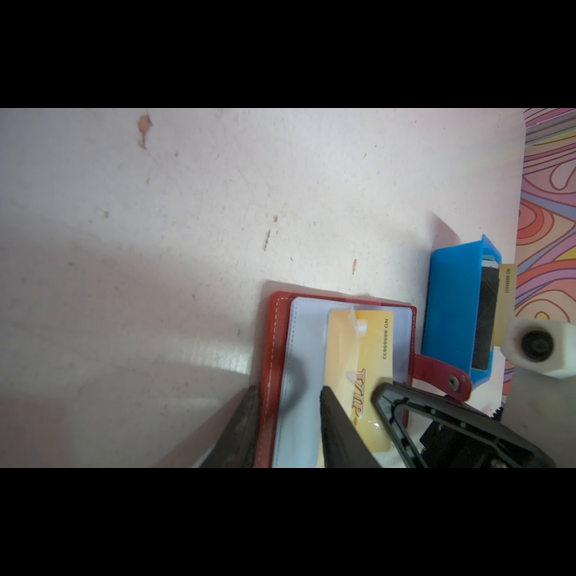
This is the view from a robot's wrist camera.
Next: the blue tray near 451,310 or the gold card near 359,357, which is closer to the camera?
The gold card
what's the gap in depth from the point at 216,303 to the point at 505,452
2.6 centimeters
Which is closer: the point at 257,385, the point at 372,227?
The point at 257,385
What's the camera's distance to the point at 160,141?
7.1 centimeters
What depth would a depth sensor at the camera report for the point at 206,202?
8.0 centimeters
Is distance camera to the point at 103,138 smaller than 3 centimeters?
No
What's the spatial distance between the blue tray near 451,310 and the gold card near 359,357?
12.9 centimeters
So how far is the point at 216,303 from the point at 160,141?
5.8 centimeters
